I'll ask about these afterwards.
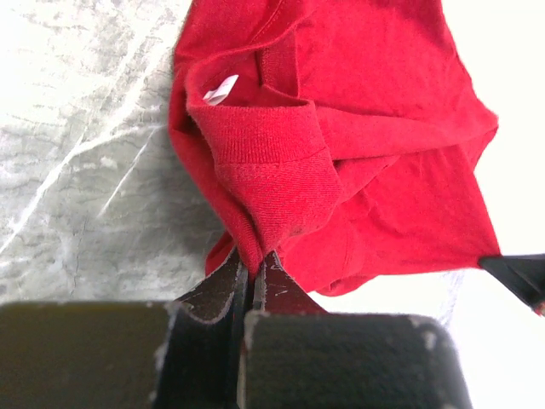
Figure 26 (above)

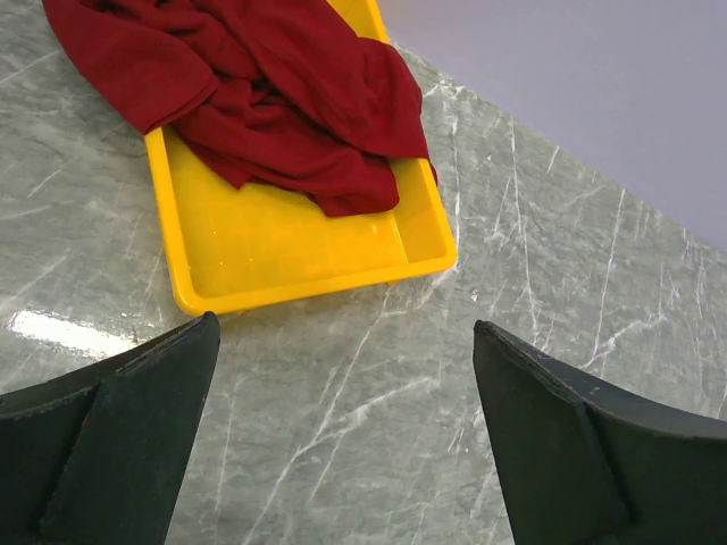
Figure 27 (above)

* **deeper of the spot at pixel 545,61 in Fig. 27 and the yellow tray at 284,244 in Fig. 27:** the spot at pixel 545,61 in Fig. 27
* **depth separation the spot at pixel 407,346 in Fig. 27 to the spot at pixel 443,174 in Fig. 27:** 3 inches
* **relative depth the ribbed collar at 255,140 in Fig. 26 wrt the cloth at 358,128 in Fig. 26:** -6 inches
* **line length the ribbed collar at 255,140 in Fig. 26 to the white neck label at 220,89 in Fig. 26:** 4 inches
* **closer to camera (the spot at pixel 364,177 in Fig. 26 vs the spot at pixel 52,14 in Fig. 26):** the spot at pixel 52,14 in Fig. 26
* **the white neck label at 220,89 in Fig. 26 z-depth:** 8 inches
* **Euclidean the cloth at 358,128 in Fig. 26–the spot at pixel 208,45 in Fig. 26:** 5 inches
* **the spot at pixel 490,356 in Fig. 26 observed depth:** 27 inches
